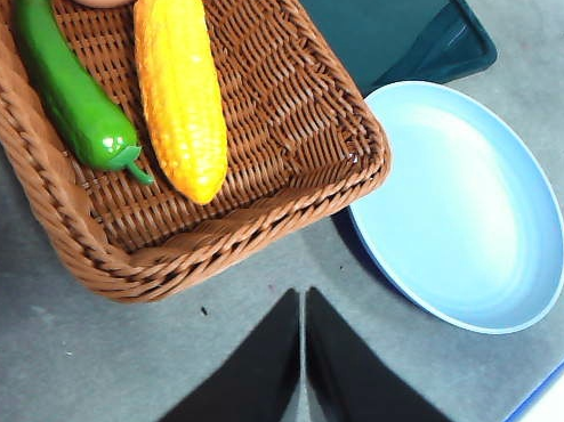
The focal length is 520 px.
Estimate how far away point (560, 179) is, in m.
0.485
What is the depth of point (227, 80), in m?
0.356
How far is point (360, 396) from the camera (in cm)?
7.6
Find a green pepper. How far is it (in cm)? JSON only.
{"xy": [66, 84], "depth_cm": 27.2}
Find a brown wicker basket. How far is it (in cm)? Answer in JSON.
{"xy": [282, 96], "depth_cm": 34.7}
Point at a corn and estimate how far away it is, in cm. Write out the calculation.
Location: (179, 91)
Edges: (142, 100), (219, 88)
Apparent span = sqrt((219 - 142)^2 + (100 - 88)^2) = 78 px
True span ≈ 4.3 cm
Distance from the camera = focal length * true span / apparent span = 520 * 4.3 / 78 = 28.7 cm
